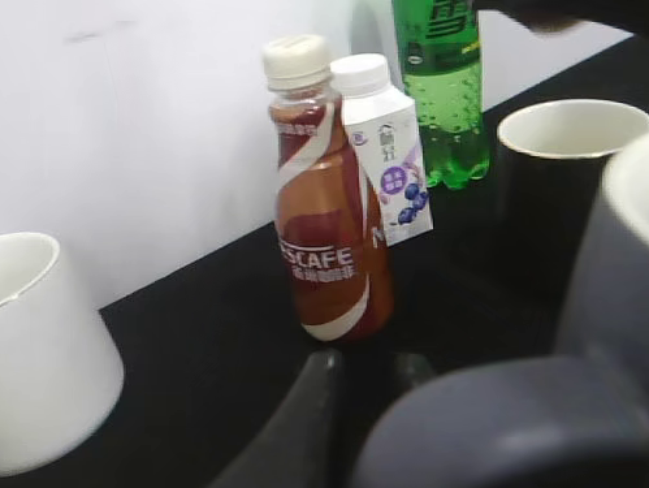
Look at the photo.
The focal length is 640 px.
Which is farther from the spot the photo was taken from, the surface at (419, 150) or the surface at (595, 108)? Reply in plain English. Answer: The more distant is the surface at (419, 150).
Find a small white carton. Give the pixel, then the depth in millimeters. Answer: (384, 154), 411 mm
Who's closer to the camera, the surface at (229, 320) or the surface at (281, 186)? Reply in plain English. Answer: The surface at (281, 186) is nearer the lens.
how far is the Nescafe bottle at (325, 198) from the surface at (225, 112) in real life
Roughly is fine. Reply in plain English. Answer: ~166 mm
